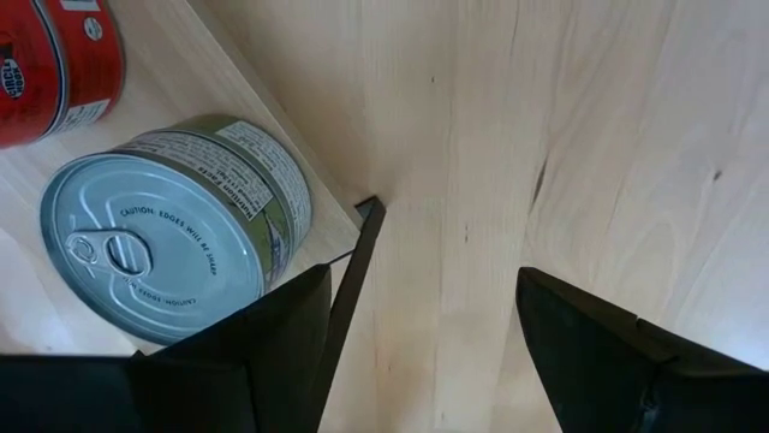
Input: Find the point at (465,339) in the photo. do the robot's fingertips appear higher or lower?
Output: higher
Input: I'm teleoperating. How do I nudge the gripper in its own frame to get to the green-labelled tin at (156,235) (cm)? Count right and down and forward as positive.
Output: (-9.5, -0.2, +3.4)
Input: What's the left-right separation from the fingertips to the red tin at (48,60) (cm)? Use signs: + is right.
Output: -13.2
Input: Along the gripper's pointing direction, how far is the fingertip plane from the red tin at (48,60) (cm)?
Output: 5.2
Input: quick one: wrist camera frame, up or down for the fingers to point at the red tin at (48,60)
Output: up
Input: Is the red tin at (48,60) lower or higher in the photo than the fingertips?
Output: higher
